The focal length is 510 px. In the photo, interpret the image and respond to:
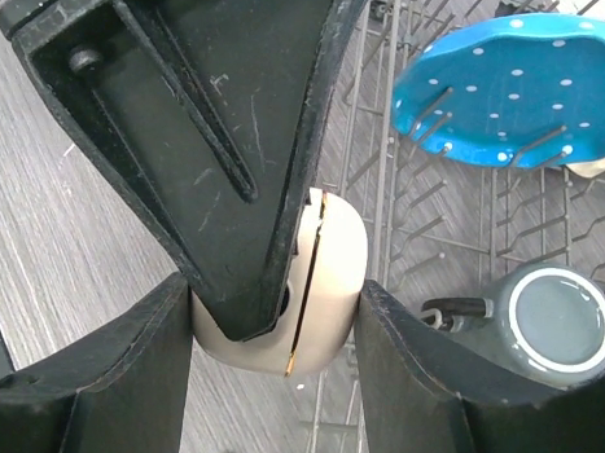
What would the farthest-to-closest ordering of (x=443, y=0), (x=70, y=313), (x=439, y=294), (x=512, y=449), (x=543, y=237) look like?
1. (x=443, y=0)
2. (x=543, y=237)
3. (x=439, y=294)
4. (x=70, y=313)
5. (x=512, y=449)

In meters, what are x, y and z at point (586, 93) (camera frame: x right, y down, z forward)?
(0.204, -0.095, 0.370)

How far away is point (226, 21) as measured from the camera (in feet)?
0.324

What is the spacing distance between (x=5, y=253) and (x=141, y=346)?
35.8 cm

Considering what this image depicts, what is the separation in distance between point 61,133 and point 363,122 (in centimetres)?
28.2

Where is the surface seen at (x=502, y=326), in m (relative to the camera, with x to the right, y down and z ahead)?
(0.134, 0.068, 0.345)

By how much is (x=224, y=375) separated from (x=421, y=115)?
0.266 metres

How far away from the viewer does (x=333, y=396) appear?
0.420 meters

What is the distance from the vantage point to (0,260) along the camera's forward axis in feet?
1.252

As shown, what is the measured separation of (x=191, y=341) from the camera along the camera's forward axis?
129mm

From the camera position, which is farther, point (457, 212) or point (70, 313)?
point (457, 212)

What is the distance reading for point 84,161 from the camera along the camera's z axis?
0.423 meters

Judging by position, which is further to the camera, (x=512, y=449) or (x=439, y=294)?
(x=439, y=294)

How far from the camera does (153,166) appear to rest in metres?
0.109

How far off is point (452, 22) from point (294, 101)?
1.752 feet

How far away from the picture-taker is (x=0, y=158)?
0.405 meters

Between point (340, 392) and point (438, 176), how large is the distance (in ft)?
0.756

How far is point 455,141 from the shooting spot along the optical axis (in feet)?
1.525

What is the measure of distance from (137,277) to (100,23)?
338 mm

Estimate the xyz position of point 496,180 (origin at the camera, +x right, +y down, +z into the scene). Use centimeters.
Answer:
(19.2, -4.5, 50.7)

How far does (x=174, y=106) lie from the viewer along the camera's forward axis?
10.4 cm

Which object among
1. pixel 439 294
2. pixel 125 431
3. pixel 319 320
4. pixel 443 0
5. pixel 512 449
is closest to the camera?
pixel 512 449
